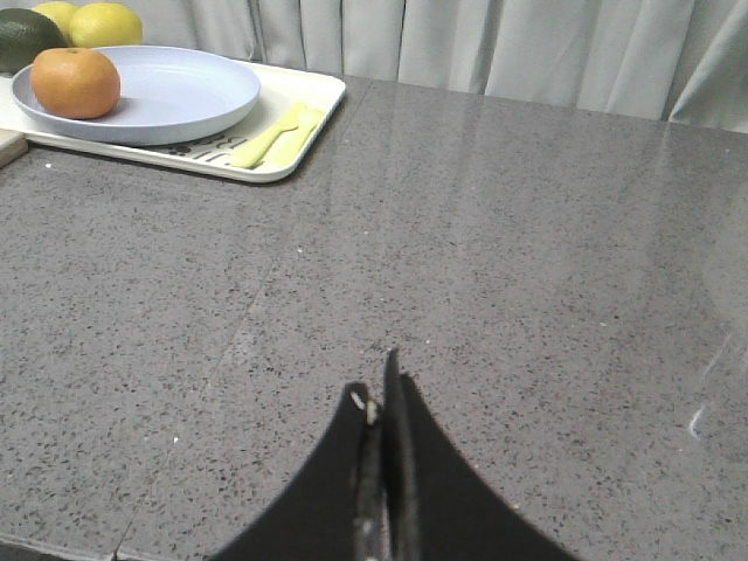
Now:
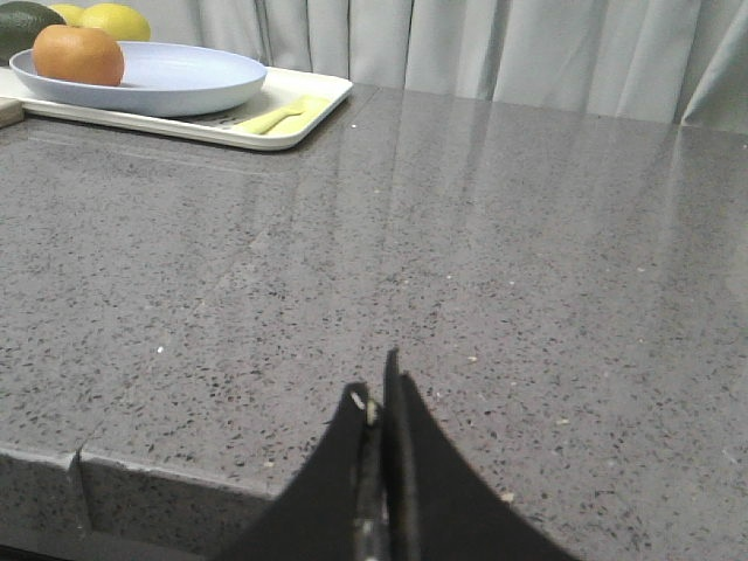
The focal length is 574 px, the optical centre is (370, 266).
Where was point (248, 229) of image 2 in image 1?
[247, 289]
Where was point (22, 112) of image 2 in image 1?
[26, 144]
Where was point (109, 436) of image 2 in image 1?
[138, 536]
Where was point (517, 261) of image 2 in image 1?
[491, 317]
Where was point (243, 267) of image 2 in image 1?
[244, 337]
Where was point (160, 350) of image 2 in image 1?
[175, 440]
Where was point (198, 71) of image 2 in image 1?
[192, 76]
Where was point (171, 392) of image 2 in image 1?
[186, 486]
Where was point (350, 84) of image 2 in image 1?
[343, 86]
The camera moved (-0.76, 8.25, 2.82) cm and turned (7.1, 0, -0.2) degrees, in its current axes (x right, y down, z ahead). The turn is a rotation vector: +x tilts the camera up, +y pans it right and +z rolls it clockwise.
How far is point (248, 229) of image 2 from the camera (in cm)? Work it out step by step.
In image 1: (247, 289)
Lens distortion: small
With the camera's turn undone = (247, 289) rotated by (-7.1, 0, 0.2) degrees = (245, 361)
Shift in y = 361 - 229 = 132 px
Pixels from centre = 361 - 266 = 95 px
Depth = (focal length * move down - pixels from centre * move ahead) / shift = (574 * 8.25 - 95 * 2.82) / 132 = (4735.5 - 267.9) / 132 = 4467.6 / 132 = 33.8 cm
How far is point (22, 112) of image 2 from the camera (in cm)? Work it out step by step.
In image 1: (26, 144)
Lens distortion: small
With the camera's turn undone = (26, 144) rotated by (-7.1, 0, 0.2) degrees = (33, 216)
Shift in y = 216 - 112 = 104 px
Pixels from centre = 216 - 266 = -50 px
Depth = (focal length * move down - pixels from centre * move ahead) / shift = (574 * 8.25 - (-50) * 2.82) / 104 = (4735.5 - (-141)) / 104 = 4876.5 / 104 = 46.9 cm
